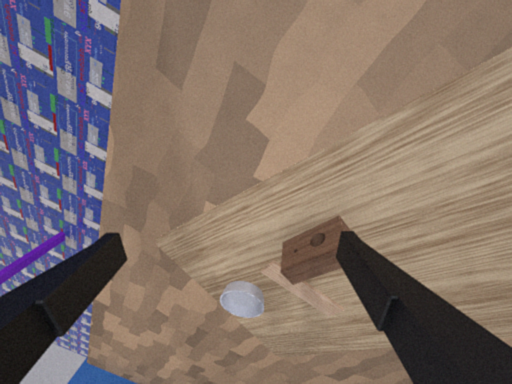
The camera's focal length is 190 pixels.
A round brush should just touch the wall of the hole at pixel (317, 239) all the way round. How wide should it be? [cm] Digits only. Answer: 1.7
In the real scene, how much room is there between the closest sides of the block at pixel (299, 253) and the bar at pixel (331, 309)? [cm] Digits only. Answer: 2.7
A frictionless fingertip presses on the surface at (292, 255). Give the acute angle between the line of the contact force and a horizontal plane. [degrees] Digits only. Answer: 2
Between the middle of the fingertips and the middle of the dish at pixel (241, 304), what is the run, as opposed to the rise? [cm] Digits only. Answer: 21.2
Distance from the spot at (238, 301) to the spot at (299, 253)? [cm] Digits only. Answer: 16.9
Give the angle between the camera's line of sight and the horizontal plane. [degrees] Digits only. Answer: 59
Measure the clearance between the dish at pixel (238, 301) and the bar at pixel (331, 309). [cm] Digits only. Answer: 3.3
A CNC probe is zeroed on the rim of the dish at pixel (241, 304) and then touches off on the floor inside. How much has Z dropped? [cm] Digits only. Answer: 1.4
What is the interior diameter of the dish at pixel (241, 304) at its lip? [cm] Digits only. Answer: 6.1
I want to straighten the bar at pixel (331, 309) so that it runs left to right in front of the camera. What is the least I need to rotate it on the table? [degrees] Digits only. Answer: 37
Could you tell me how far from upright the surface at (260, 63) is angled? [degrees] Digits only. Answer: 90
